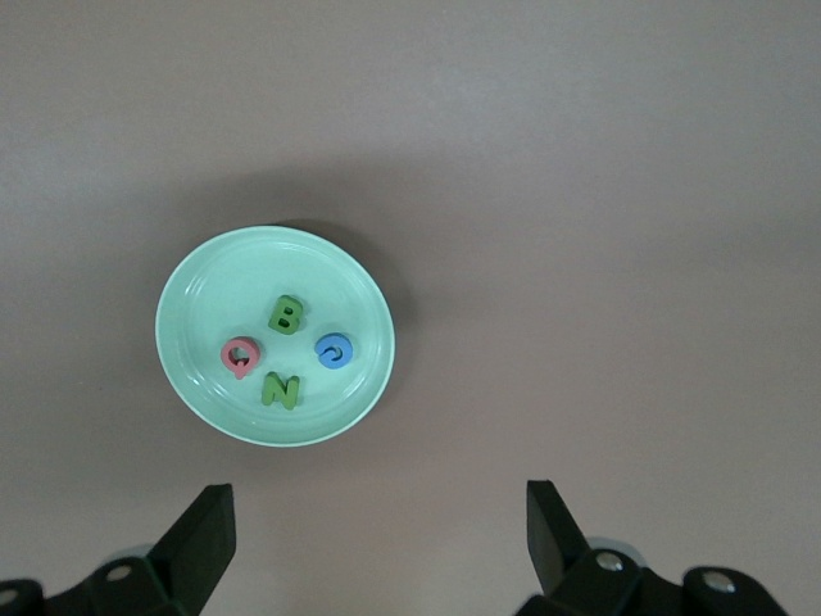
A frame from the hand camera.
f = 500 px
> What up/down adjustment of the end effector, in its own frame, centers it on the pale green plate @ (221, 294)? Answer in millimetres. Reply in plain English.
The up/down offset of the pale green plate @ (221, 294) from the tool axis, in the tool frame, is 43 mm up.
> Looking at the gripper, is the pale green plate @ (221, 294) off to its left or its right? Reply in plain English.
To grasp the pale green plate @ (221, 294), the jaws have to slide left.
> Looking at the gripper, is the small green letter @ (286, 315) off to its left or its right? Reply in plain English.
To grasp the small green letter @ (286, 315), the jaws have to slide left.
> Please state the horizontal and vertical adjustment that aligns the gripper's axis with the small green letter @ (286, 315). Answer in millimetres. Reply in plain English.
To center the small green letter @ (286, 315) on the tool axis, the gripper moves 94 mm to the left and 25 mm up.
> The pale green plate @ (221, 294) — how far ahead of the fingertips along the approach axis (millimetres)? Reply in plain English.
Ignoring sideways offset, the pale green plate @ (221, 294) is ahead of the fingertips along the approach axis by 267 mm.
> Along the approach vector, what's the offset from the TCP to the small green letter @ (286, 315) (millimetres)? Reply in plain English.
The along-axis distance from the fingertips to the small green letter @ (286, 315) works out to 264 mm.
